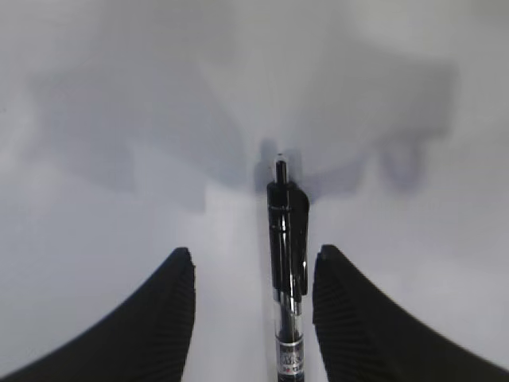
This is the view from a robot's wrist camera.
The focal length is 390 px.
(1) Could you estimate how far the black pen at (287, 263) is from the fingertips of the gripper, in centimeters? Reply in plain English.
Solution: The gap between the jaw tips and the black pen at (287, 263) is about 4 cm.
